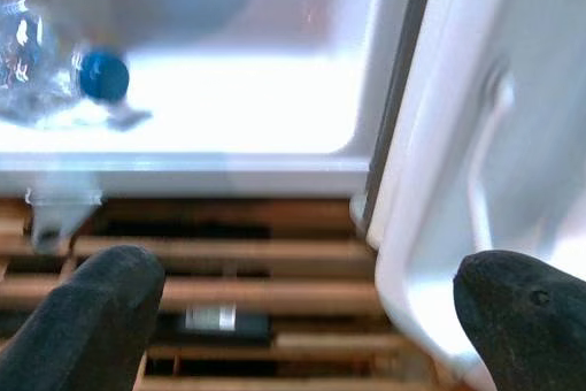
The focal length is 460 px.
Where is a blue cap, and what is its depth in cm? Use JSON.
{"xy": [103, 71], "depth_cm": 25.8}
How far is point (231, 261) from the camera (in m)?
0.26
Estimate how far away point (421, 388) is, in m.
0.38
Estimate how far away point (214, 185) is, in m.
0.27
